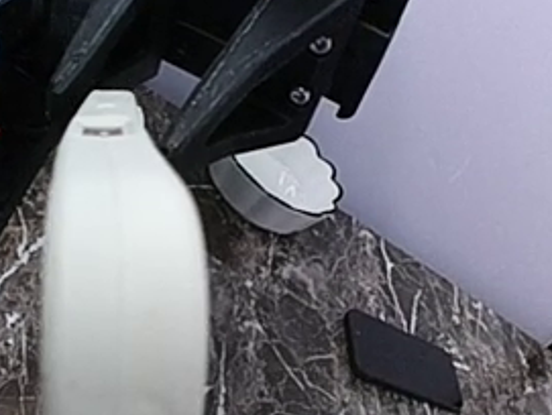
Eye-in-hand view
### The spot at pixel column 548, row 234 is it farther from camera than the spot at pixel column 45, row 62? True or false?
True

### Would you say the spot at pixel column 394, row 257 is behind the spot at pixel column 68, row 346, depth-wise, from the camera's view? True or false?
True

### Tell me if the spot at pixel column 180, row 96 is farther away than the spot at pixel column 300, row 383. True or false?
True

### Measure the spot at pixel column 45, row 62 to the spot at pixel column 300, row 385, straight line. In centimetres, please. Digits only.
30.5

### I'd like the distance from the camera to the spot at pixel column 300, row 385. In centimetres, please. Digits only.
53.1

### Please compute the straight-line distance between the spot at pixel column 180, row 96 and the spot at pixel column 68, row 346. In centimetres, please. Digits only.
67.3

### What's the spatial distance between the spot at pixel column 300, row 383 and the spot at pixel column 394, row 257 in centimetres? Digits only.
26.1

